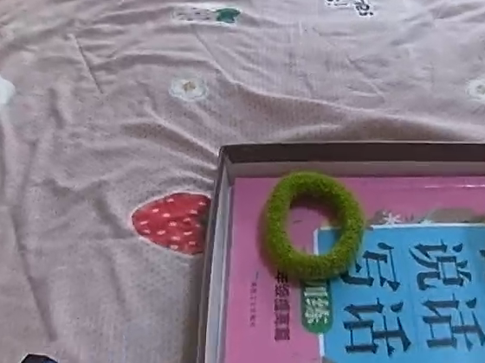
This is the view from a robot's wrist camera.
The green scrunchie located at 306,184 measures 68 mm across.
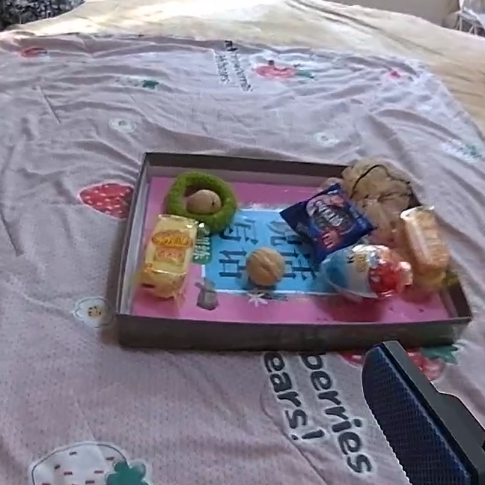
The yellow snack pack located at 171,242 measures 40 mm across.
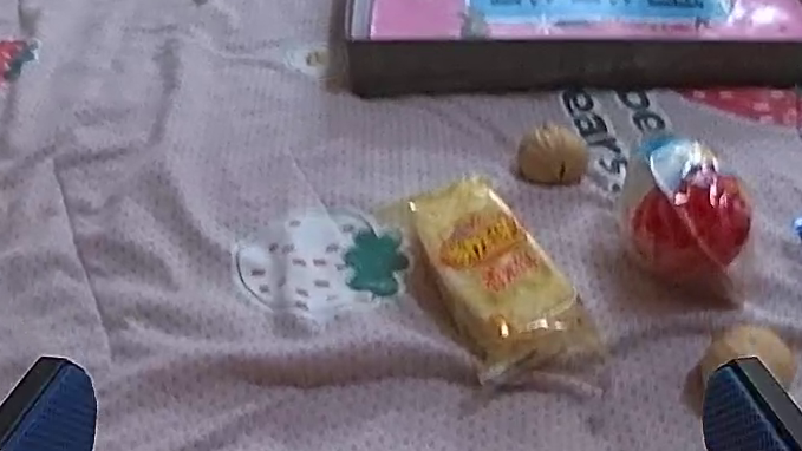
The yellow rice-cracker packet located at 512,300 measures 43 mm across.
